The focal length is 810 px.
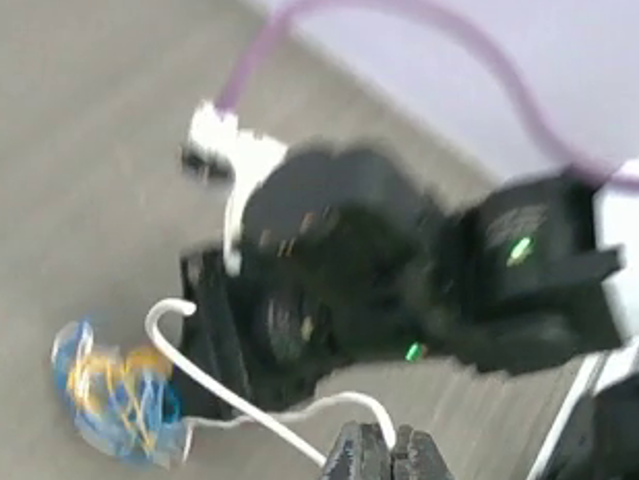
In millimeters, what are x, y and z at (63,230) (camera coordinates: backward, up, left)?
(-589, 5, 176)

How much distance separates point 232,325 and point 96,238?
20.3cm

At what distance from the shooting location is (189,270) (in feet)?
1.46

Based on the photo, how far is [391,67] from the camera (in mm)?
801

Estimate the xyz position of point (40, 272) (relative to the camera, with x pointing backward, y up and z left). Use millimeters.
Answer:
(-565, -23, 185)

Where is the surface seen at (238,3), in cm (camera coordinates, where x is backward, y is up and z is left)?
(-79.3, 21.6, 7.2)

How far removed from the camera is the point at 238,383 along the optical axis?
429 millimetres

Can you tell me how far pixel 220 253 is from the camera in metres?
0.44

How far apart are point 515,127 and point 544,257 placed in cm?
46.5

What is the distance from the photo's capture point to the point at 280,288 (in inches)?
15.94

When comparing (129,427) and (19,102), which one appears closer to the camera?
(129,427)

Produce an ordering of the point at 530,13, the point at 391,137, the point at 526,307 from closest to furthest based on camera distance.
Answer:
the point at 526,307 → the point at 530,13 → the point at 391,137

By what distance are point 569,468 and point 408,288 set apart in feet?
0.91

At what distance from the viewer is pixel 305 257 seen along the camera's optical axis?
1.131 ft

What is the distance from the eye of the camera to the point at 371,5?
0.79 meters

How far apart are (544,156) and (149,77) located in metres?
0.36

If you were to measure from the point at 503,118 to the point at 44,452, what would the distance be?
50.6cm

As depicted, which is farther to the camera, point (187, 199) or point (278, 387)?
point (187, 199)

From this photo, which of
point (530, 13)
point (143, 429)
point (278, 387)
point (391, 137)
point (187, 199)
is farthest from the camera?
point (391, 137)

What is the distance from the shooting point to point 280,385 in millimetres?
435

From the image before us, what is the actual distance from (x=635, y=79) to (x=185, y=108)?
0.38 meters

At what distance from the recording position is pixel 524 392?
626 millimetres

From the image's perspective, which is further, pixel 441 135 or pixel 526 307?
pixel 441 135
